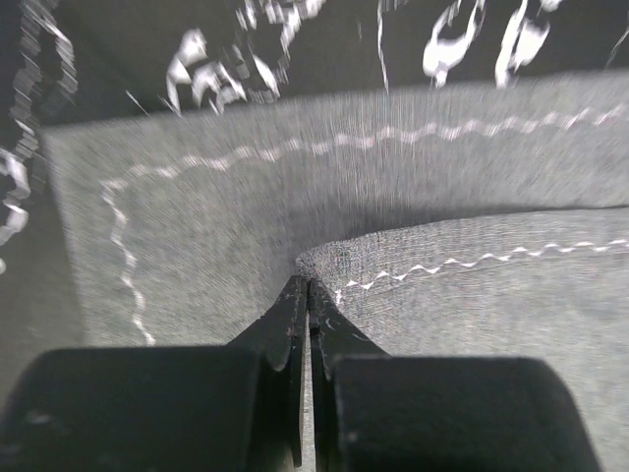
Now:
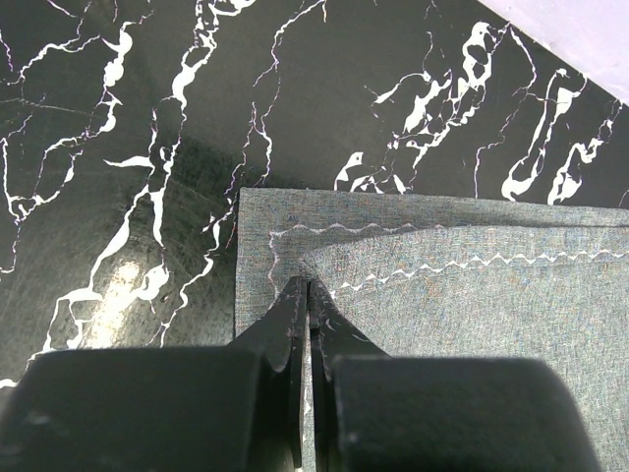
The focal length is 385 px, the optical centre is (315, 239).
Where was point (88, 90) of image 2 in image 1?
out of view
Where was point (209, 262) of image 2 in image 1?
[17, 212]
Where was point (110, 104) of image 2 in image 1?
out of view
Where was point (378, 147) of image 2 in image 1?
[224, 21]
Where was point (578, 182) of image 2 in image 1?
[544, 30]
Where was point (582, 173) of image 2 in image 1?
[548, 17]
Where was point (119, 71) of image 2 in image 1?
out of view
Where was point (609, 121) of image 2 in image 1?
out of view
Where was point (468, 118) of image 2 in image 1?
out of view
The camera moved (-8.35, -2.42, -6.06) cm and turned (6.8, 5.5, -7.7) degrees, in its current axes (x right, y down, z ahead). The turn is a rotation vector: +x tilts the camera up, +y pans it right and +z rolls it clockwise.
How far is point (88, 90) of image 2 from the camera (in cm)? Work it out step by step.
Match in image 1: out of view, so can't triangulate
Depth ~ 19.4 cm
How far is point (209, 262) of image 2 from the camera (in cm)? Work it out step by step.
Match in image 1: (17, 212)
Lens distortion: small
Without the rotation = (17, 212) rotated by (-6.8, -5.5, 7.7) degrees = (-40, 212)
Shift in x = -40 - 209 = -249 px
Pixels from centre = -40 - 315 = -355 px
Depth = (focal length * move right - pixels from centre * move ahead) / shift = (385 * (-8.35) - (-355) * (-6.06)) / (-249) = (-3214.75 - 2151.3) / (-249) = -5366.05 / (-249) = 21.6 cm
